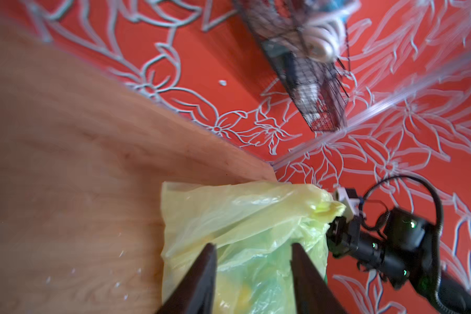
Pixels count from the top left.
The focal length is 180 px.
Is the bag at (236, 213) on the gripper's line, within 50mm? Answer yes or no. No.
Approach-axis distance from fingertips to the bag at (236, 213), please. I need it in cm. 10.1
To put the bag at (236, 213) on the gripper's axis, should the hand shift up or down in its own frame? down
